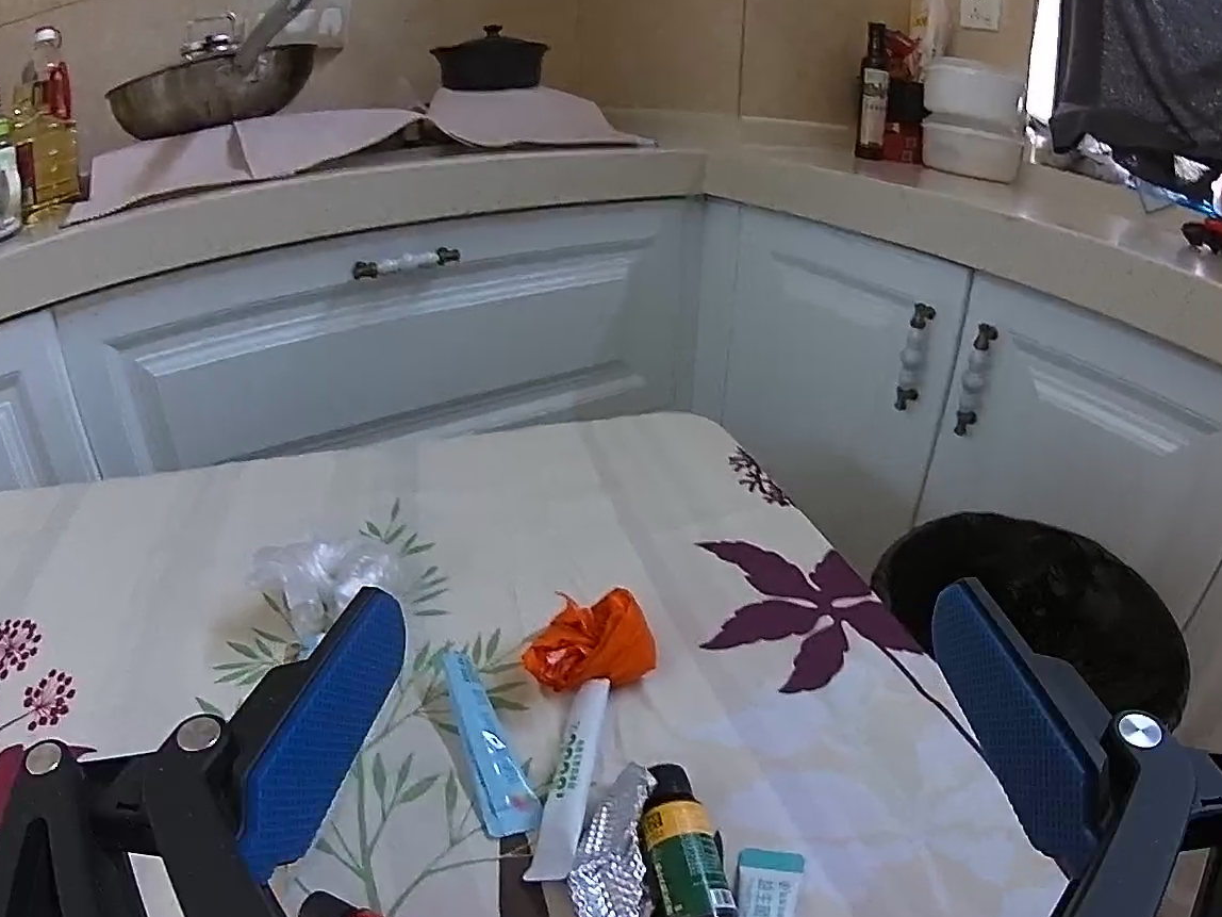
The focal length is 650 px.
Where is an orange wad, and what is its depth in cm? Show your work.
Location: (593, 638)
Edges: (521, 653), (652, 632)
Size in the image = sqrt((652 - 521)^2 + (653 - 632)^2) = 133 px
Physical size ≈ 5.7 cm
Distance = focal length * physical size / size in the image = 650 * 5.7 / 133 = 27.9 cm
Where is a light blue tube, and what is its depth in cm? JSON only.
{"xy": [486, 744], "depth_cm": 22.7}
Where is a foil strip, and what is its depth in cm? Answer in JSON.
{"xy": [610, 863], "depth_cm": 18.3}
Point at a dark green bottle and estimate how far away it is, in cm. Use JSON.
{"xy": [682, 851], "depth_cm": 18.3}
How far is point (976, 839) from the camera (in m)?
0.195
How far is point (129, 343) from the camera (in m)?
0.476
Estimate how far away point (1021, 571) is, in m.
0.495
